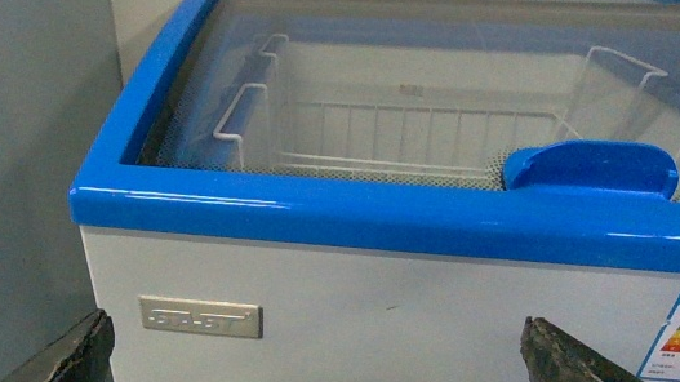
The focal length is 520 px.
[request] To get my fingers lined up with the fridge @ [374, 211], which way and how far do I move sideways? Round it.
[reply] Maybe 4 centimeters right.
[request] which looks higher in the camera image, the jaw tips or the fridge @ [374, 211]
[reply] The fridge @ [374, 211] is higher in the camera image.
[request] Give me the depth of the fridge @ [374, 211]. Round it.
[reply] About 24 centimeters.
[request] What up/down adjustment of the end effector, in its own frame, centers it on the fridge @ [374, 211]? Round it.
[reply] Go 5 centimeters down.
